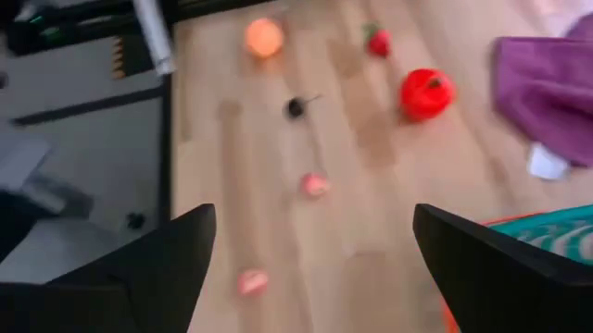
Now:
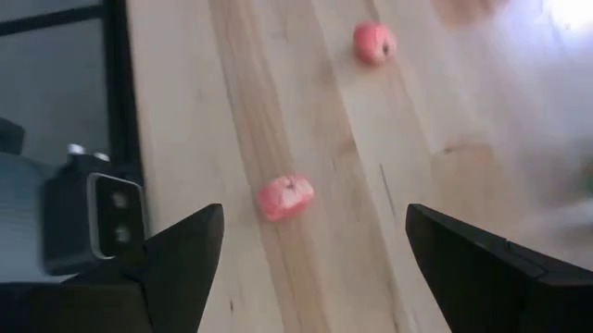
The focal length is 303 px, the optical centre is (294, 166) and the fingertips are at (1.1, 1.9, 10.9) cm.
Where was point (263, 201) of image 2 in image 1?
[235, 285]
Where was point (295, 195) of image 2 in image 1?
[252, 283]
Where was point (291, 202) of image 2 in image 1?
[250, 288]
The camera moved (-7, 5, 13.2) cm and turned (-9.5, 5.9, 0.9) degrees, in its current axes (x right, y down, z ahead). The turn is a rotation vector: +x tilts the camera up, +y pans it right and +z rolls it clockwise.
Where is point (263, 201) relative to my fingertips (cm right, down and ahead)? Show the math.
Match in image 1: (235, 285)
Lens distortion: small
Without the rotation = (235, 285) rotated by (9.5, -5.9, -0.9) degrees = (207, 233)
Shift in x = 207 - 263 = -56 px
Pixels from centre = 207 - 294 = -87 px
Depth = (focal length × move right - pixels from centre × move ahead) / shift = (303 × (-7) - (-87) × 13.2) / (-56) = (-2121 - (-1148.4)) / (-56) = -972.6 / (-56) = 17.4 cm
Right of the camera = (x - centre x) × depth / focal length = (263 - 294) × 17.4 / 303 = -1.8 cm
Down from the camera = (y - centre y) × depth / focal length = (201 - 166) × 17.4 / 303 = 2.0 cm
From the fingertips = (right, down, depth) - fingertips = (-1.8, 2.0, 17.4) - (1.1, 1.9, 10.9) = (-2.9, 0.1, 6.5) cm
Between the fingers? no
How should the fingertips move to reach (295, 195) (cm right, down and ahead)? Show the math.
Match in image 1: (252, 283)
Lens distortion: small
Without the rotation = (252, 283) rotated by (9.5, -5.9, -0.9) degrees = (224, 231)
Shift in x = 224 - 295 = -71 px
Pixels from centre = 224 - 294 = -70 px
Depth = (focal length × move right - pixels from centre × move ahead) / shift = (303 × (-7) - (-70) × 13.2) / (-71) = (-2121 - (-924)) / (-71) = -1197 / (-71) = 16.9 cm
Right of the camera = (x - centre x) × depth / focal length = (295 - 294) × 16.9 / 303 = 0.1 cm
Down from the camera = (y - centre y) × depth / focal length = (195 - 166) × 16.9 / 303 = 1.6 cm
From the fingertips = (right, down, depth) - fingertips = (0.1, 1.6, 16.9) - (1.1, 1.9, 10.9) = (-1.0, -0.3, 6.0) cm
Between the fingers? no
